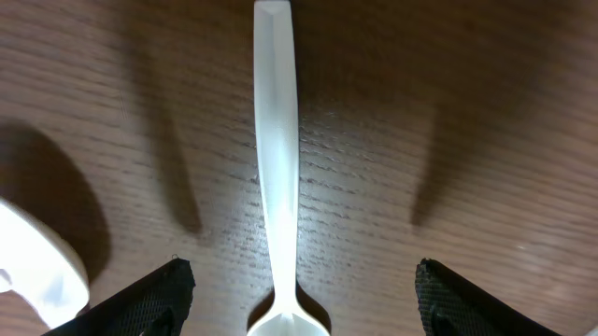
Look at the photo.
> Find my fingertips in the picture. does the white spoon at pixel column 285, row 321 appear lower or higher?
lower
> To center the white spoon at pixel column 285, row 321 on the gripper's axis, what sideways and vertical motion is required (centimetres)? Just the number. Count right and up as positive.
(-0.6, -4.1)
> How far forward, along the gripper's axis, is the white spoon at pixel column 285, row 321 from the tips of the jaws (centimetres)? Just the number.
1.5
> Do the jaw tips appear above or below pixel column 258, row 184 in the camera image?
below
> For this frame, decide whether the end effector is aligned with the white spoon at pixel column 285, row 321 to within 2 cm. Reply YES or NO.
NO
